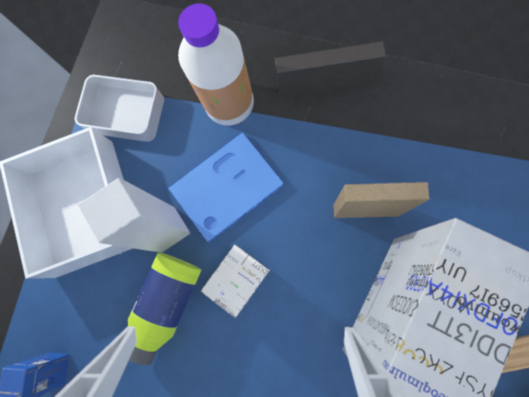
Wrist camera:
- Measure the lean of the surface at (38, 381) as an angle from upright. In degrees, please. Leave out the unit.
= 0
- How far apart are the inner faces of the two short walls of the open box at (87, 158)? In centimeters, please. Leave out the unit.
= 12.1
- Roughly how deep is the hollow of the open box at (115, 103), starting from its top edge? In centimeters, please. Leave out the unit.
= 2.4
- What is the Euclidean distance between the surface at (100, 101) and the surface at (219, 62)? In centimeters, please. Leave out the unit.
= 20.2
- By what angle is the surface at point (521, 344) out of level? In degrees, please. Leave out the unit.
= 0
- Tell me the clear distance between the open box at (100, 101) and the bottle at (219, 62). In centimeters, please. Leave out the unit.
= 4.9
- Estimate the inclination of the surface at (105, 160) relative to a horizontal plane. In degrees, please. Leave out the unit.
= 90
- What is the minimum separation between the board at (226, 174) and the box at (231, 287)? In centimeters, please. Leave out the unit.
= 2.1
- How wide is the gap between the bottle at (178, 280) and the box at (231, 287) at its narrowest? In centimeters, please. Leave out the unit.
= 0.8
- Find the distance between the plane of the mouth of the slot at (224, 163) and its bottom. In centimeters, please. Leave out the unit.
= 0.3
